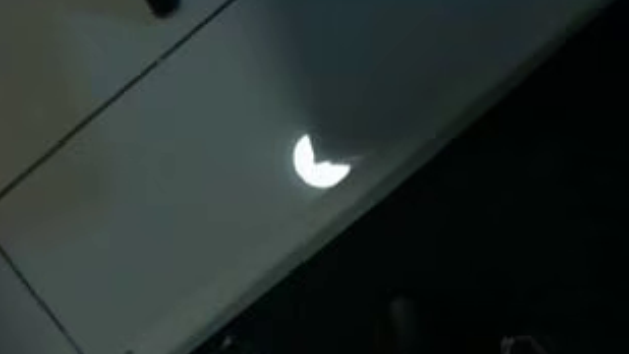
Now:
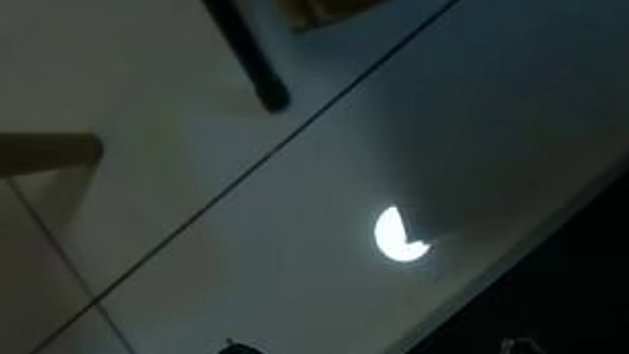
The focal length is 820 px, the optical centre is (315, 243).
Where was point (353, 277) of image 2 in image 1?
[245, 190]
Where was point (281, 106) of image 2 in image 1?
[170, 11]
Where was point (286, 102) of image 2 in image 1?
[175, 7]
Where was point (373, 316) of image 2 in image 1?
[266, 229]
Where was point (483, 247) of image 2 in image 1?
[377, 159]
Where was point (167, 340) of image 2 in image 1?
[53, 256]
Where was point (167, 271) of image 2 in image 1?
[52, 184]
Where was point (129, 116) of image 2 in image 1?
[6, 18]
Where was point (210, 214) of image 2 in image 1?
[96, 124]
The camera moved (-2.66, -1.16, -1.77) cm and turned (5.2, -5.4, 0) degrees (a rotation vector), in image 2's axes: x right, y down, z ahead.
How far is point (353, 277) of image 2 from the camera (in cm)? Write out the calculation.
Same point in image 1: (245, 190)
Lens distortion: small
Without the rotation = (245, 190) rotated by (-5.2, 5.4, 0) degrees = (323, 265)
Parallax in x = 323 - 353 = -30 px
Pixels from centre = 323 - 315 = 8 px
Depth = (focal length * move right - pixels from centre * move ahead) / parallax = (820 * (-2.66) - 8 * (-1.77)) / (-30) = (-2181.2 - (-14.16)) / (-30) = -2167.04 / (-30) = 72.2 cm
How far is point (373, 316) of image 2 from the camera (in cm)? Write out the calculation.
Same point in image 1: (266, 229)
Lens distortion: small
Without the rotation = (266, 229) rotated by (-5.2, 5.4, 0) degrees = (343, 304)
Parallax in x = 343 - 373 = -30 px
Pixels from centre = 343 - 315 = 28 px
Depth = (focal length * move right - pixels from centre * move ahead) / parallax = (820 * (-2.66) - 28 * (-1.77)) / (-30) = (-2181.2 - (-49.56)) / (-30) = -2131.64 / (-30) = 71.1 cm
